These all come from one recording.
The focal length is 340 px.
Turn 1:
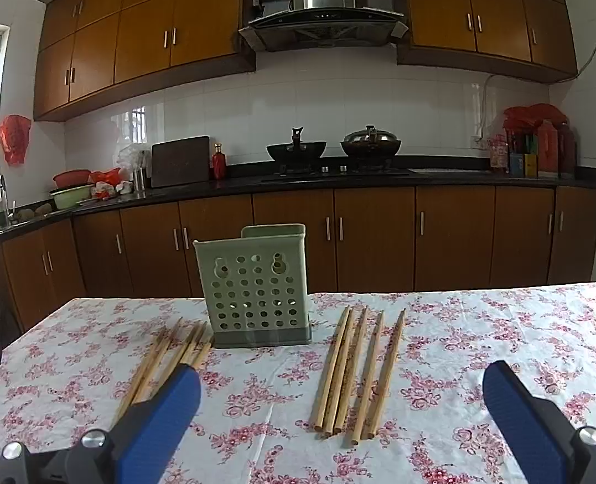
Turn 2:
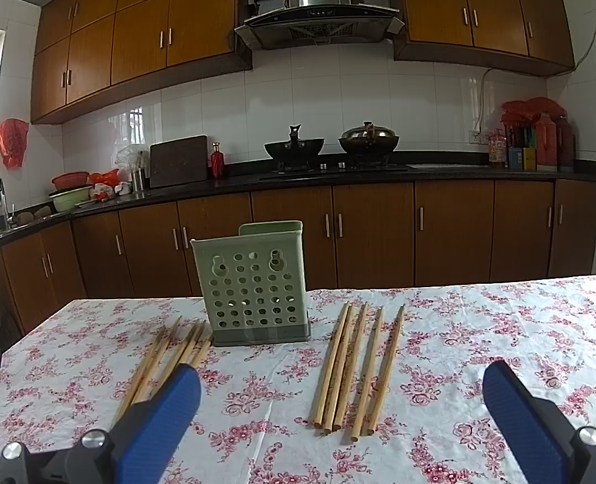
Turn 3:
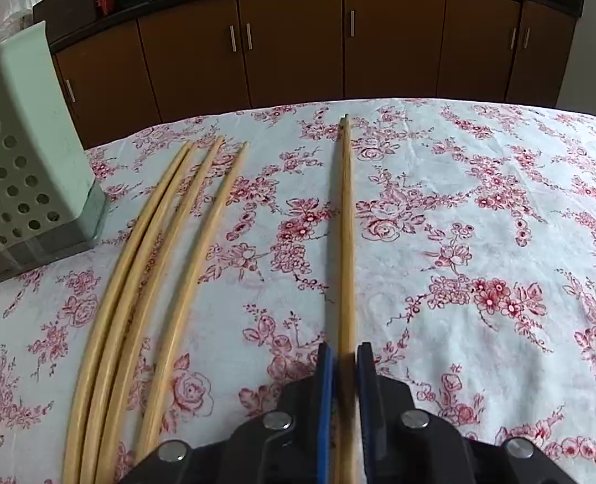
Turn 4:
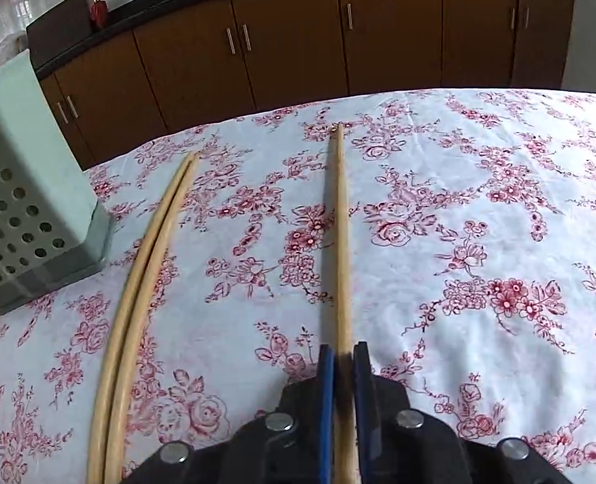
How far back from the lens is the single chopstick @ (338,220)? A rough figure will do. around 0.2 metres
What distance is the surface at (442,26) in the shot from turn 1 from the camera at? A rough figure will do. around 1.4 metres
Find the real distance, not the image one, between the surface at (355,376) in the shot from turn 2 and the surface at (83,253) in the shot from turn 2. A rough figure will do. around 1.9 metres
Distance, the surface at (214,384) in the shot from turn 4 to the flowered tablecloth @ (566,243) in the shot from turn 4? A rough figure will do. around 0.2 metres
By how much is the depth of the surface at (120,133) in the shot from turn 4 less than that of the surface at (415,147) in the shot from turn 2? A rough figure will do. 0.7 metres
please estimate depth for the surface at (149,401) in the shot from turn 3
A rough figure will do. around 0.1 metres
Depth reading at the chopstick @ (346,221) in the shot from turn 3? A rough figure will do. around 0.2 metres
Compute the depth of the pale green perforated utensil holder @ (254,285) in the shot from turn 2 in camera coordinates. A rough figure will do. around 0.4 metres
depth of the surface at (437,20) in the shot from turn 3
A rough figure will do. around 1.0 metres
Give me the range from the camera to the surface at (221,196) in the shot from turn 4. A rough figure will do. around 0.2 metres
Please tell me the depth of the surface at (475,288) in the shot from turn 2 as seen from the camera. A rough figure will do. around 0.5 metres
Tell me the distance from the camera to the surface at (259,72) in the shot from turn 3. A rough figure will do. around 1.2 metres
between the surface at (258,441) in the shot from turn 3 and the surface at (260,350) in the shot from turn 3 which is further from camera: the surface at (260,350) in the shot from turn 3
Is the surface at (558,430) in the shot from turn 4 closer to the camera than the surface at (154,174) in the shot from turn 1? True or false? true
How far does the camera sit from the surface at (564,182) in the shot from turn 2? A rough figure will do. around 1.3 metres
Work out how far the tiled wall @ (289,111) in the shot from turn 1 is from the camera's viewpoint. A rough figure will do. around 2.0 metres
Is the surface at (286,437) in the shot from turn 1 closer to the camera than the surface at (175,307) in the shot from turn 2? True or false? true
